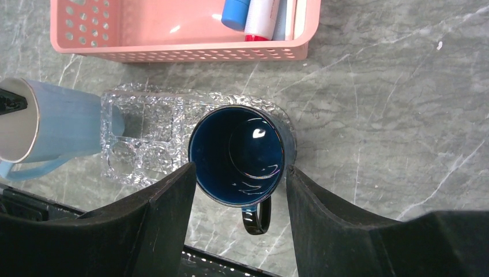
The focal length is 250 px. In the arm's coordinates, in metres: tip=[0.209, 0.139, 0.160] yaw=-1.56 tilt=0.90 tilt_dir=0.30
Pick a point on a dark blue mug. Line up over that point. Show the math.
Dark blue mug: pixel (241, 145)
Spot straight below the gripper: (288, 150)
Error right in the picture: about -0.052 m
Error up in the picture: about 0.006 m
Picture right, in the arm's axes = (cos(yaw), sin(yaw)) = (cos(-1.56), sin(-1.56)) = (0.011, -1.000)
Picture up, in the arm's axes = (-sin(yaw), cos(yaw)) = (1.000, 0.011)
Move = error right * picture right + error up * picture up = -0.052 * (0.011, -1.000) + 0.006 * (1.000, 0.011) = (0.005, 0.052) m
New position = tip + move = (0.209, 0.139) + (0.005, 0.052) = (0.214, 0.191) m
Length of the move = sqrt(0.005^2 + 0.052^2) = 0.052 m
Lined up before the move (within 0.02 m)? 0.052 >= 0.02, so no
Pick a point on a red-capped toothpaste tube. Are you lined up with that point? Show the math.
Red-capped toothpaste tube: pixel (259, 23)
Spot straight below the gripper: (288, 150)
Error right in the picture: about -0.024 m
Error up in the picture: about 0.136 m
Picture right, in the arm's axes = (cos(yaw), sin(yaw)) = (cos(-1.56), sin(-1.56)) = (0.011, -1.000)
Picture up, in the arm's axes = (-sin(yaw), cos(yaw)) = (1.000, 0.011)
Move = error right * picture right + error up * picture up = -0.024 * (0.011, -1.000) + 0.136 * (1.000, 0.011) = (0.136, 0.025) m
New position = tip + move = (0.209, 0.139) + (0.136, 0.025) = (0.345, 0.164) m
Length of the move = sqrt(0.136^2 + 0.025^2) = 0.138 m
Lined up (within 0.02 m)? 0.138 >= 0.02, so no
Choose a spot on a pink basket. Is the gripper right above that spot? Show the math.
Pink basket: pixel (119, 31)
Spot straight below the gripper: (288, 150)
Error right in the picture: about -0.238 m
Error up in the picture: about 0.165 m
Picture right, in the arm's axes = (cos(yaw), sin(yaw)) = (cos(-1.56), sin(-1.56)) = (0.011, -1.000)
Picture up, in the arm's axes = (-sin(yaw), cos(yaw)) = (1.000, 0.011)
Move = error right * picture right + error up * picture up = -0.238 * (0.011, -1.000) + 0.165 * (1.000, 0.011) = (0.162, 0.240) m
New position = tip + move = (0.209, 0.139) + (0.162, 0.240) = (0.371, 0.379) m
Length of the move = sqrt(0.162^2 + 0.240^2) = 0.290 m
Lined up (within 0.02 m)? 0.290 >= 0.02, so no
